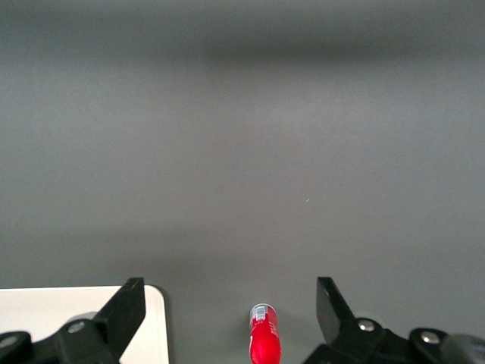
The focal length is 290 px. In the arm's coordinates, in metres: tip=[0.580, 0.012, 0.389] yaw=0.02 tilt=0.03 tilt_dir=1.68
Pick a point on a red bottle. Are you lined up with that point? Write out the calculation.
Red bottle: at (265, 346)
Where the gripper would land: (242, 189)
Gap right in the image ≈ 0.033 m
Gap up in the image ≈ -0.236 m
Image right, in the arm's axes = (cos(yaw), sin(yaw)) = (cos(0.02), sin(0.02)) = (1.000, 0.020)
Image up, in the arm's axes = (-sin(yaw), cos(yaw)) = (-0.020, 1.000)
Move = gap right × image right + gap up × image up = 0.033 × (1.000, 0.020) + (-0.236) × (-0.020, 1.000) = (0.038, -0.235) m
Goal = tip + move = (0.580, 0.012) + (0.038, -0.235) = (0.618, -0.223) m
Distance to move = √(0.038² + (-0.235)²) = 0.238 m
Lined up (within 0.02 m)? 0.238 ≥ 0.02, so no
